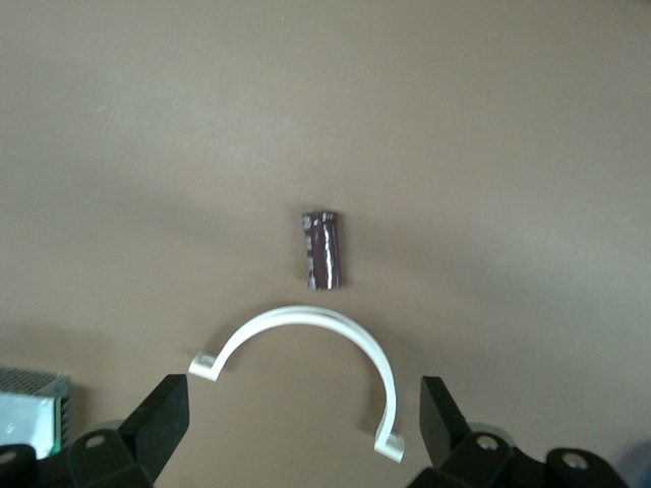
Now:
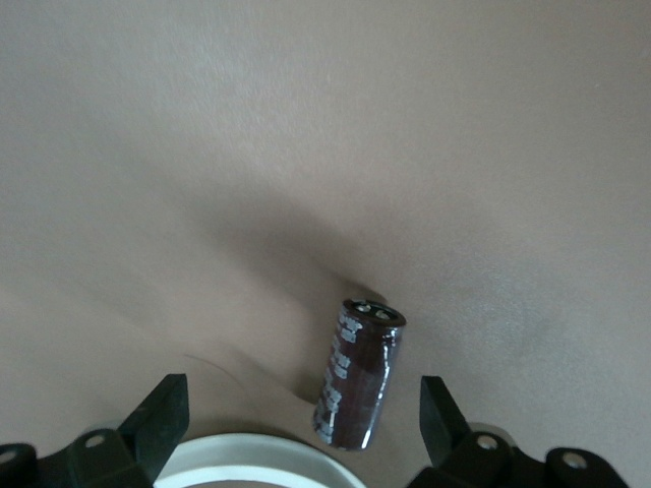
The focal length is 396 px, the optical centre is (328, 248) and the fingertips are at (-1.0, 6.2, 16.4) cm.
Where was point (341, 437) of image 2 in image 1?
[319, 282]
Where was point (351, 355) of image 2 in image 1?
[310, 235]
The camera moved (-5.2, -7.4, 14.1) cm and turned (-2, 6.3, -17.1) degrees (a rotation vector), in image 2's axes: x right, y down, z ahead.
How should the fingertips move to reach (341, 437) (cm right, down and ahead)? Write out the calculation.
Same point in image 1: (319, 282)
Lens distortion: small
Corrected for the turn = (319, 282) rotated by (2, -6.3, 17.1) degrees = (268, 258)
Disparity in y = 258 - 437 = -179 px
Pixels from centre = 258 - 248 = 10 px
Depth = (focal length * move down - pixels from centre * move ahead) / disparity = (396 * (-7.4) - 10 * 14.1) / (-179) = (-2930.4 - 141) / (-179) = -3071.4 / (-179) = 17.2 cm
Right of the camera = (x - centre x) * depth / focal length = (341 - 328) * 17.2 / 396 = 0.6 cm
Down from the camera = (y - centre y) * depth / focal length = (437 - 248) * 17.2 / 396 = 8.2 cm
From the fingertips = (right, down, depth) - fingertips = (0.6, 8.2, 17.2) - (-1.0, 6.2, 16.4) = (1.6, 2.0, 0.8) cm
Between the fingers? no
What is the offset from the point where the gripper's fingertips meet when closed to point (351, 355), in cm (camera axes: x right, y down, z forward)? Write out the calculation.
Same point in image 1: (310, 235)
Lens distortion: small
Corrected for the turn = (310, 235) rotated by (2, -6.3, 17.1) degrees = (273, 210)
Disparity in y = 210 - 355 = -145 px
Pixels from centre = 210 - 248 = -38 px
Depth = (focal length * move down - pixels from centre * move ahead) / disparity = (396 * (-7.4) - (-38) * 14.1) / (-145) = (-2930.4 - (-535.8)) / (-145) = -2394.6 / (-145) = 16.5 cm
Right of the camera = (x - centre x) * depth / focal length = (351 - 328) * 16.5 / 396 = 1.0 cm
Down from the camera = (y - centre y) * depth / focal length = (355 - 248) * 16.5 / 396 = 4.5 cm
From the fingertips = (right, down, depth) - fingertips = (1.0, 4.5, 16.5) - (-1.0, 6.2, 16.4) = (2.0, -1.7, 0.1) cm
Between the fingers? maybe
